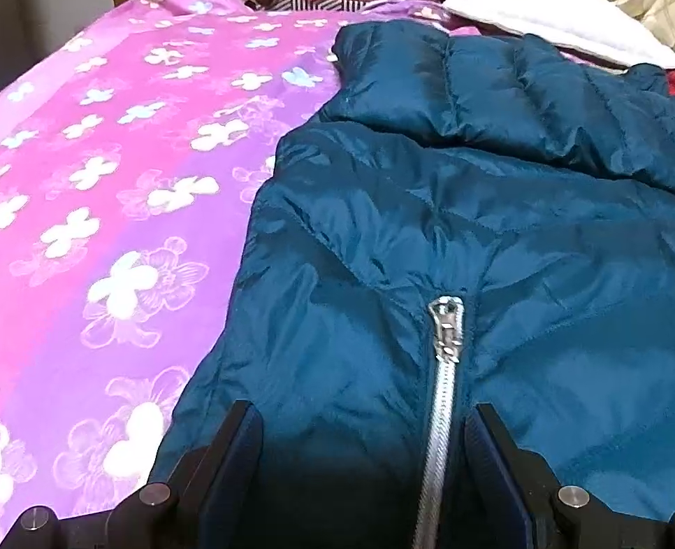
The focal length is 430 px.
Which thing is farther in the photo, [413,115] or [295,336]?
[413,115]

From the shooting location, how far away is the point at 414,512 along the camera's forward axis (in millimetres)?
102

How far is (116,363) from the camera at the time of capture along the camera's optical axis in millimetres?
157

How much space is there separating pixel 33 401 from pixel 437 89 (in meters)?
0.263

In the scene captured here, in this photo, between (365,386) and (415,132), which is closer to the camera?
(365,386)

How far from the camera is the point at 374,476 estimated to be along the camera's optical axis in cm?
10.8

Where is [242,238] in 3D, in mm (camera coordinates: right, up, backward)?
(-46, 18, -206)

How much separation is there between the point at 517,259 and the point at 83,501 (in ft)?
0.615

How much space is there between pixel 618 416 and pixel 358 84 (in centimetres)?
21.0

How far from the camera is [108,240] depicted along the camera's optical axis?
0.208 meters

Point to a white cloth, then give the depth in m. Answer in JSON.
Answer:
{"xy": [542, 7], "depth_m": 0.497}

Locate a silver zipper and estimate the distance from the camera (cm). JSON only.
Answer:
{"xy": [437, 412], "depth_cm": 12.2}

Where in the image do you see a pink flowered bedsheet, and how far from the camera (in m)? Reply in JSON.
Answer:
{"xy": [18, 245], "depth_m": 0.209}

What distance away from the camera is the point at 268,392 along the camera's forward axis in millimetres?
122

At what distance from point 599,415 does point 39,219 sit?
11.93 inches

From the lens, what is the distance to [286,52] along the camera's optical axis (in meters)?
0.418

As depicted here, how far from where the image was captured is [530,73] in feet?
0.902

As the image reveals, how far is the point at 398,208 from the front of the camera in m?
0.173

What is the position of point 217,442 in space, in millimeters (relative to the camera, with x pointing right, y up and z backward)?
(-29, -39, -94)

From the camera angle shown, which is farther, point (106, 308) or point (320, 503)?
point (106, 308)
